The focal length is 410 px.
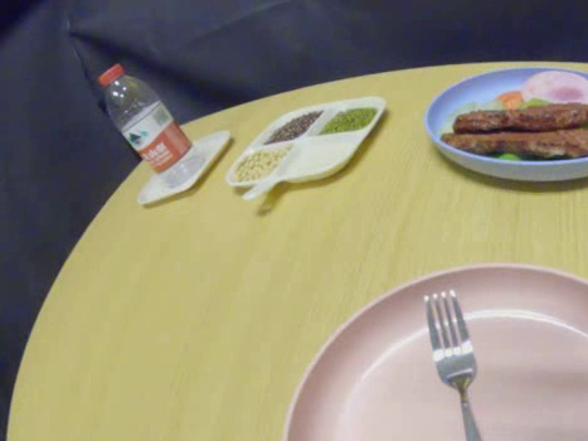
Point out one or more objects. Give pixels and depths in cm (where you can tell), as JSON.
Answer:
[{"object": "round wooden table", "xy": [190, 337], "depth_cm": 32.8}, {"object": "metal fork", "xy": [450, 345], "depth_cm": 19.3}, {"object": "divided snack tray", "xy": [317, 155], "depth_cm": 40.7}, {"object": "water bottle", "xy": [146, 126]}]

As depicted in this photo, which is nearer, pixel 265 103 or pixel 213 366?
pixel 213 366

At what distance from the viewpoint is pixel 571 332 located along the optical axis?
0.536 feet

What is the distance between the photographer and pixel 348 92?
56.4cm

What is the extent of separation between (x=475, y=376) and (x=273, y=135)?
0.403 meters

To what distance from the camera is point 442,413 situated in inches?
6.67

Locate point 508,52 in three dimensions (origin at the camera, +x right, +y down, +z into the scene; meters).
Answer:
(0.284, -0.328, 0.538)

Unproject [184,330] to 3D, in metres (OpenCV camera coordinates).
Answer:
(-0.103, 0.096, 0.338)

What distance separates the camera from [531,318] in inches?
7.15

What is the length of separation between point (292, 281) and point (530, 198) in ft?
0.631

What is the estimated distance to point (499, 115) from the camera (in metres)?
0.295

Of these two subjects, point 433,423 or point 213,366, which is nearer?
point 433,423

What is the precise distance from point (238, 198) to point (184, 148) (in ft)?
0.475

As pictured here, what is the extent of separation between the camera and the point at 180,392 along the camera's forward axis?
291mm

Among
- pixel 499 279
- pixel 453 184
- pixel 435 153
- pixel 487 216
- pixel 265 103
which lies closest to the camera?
pixel 499 279

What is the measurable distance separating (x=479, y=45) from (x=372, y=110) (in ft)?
0.911

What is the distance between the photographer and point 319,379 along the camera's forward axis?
20.1cm

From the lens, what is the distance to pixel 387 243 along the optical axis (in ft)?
0.953
